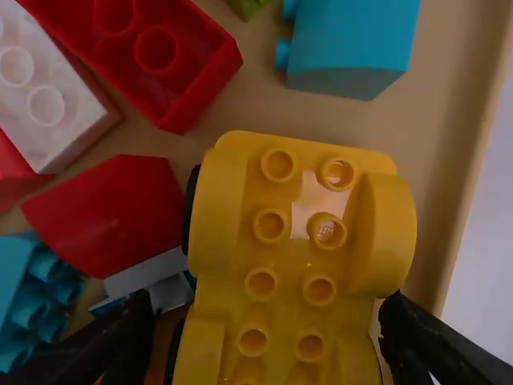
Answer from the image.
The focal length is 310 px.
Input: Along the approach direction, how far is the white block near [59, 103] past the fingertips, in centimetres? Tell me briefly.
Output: 2.9cm more.
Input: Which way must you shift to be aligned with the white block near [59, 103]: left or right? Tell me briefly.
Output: From what I can see, left.
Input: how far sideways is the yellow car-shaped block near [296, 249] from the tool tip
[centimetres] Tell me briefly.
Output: Should be 0.7cm right.
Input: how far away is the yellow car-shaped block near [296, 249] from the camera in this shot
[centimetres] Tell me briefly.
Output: About 7.5cm from the camera.
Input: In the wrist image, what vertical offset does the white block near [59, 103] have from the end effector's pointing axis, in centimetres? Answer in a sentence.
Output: Offset is 5.6cm up.
